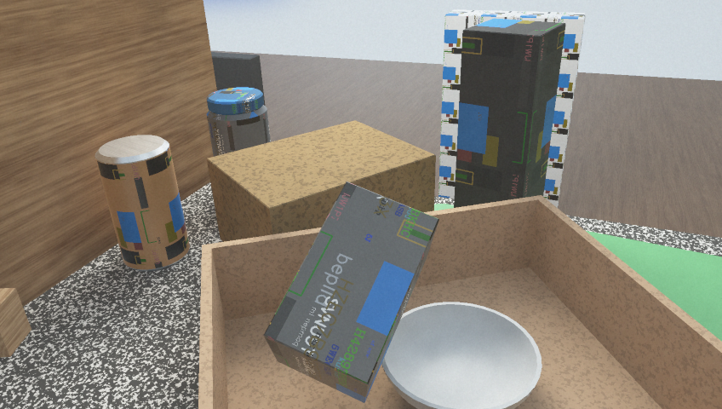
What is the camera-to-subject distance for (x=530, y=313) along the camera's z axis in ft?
1.53

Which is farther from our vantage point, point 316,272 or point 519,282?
point 519,282

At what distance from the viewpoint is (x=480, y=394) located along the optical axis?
0.39 meters

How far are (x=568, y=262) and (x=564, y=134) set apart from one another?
1687 mm

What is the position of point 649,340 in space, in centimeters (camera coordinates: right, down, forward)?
(19.6, 9.2, 37.7)

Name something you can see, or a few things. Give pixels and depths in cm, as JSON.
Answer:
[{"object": "bowl", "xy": [461, 358], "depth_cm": 41.7}, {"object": "box", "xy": [506, 109], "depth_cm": 51.2}, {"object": "can", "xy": [144, 201], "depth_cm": 51.3}]

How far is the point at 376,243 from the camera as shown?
0.34 metres

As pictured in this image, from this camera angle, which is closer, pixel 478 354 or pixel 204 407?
pixel 204 407

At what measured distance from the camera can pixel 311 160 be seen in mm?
542

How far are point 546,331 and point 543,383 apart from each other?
0.06 m

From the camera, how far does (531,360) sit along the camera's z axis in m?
0.38

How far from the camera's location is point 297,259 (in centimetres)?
46.2

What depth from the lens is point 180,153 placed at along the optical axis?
27.50 inches

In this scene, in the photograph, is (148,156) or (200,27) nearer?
(148,156)

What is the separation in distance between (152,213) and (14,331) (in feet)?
0.48

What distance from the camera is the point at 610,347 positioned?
16.54 inches

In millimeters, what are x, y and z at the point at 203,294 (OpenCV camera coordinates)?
(-109, 62, 385)

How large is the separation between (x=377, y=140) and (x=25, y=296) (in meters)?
0.37
